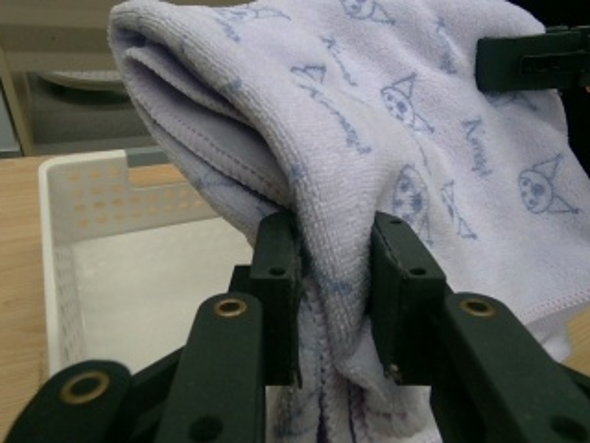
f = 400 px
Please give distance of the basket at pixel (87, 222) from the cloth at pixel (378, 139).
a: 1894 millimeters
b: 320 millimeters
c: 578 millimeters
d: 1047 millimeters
b

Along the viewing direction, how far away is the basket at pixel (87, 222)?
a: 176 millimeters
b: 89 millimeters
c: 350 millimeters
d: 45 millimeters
c

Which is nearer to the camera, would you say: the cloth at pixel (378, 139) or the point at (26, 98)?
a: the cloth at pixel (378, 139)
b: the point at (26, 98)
a

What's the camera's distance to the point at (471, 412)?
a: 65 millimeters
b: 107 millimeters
a

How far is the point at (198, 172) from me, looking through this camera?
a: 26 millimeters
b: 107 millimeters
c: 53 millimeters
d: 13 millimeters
b

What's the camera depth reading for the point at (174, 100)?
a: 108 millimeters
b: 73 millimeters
a

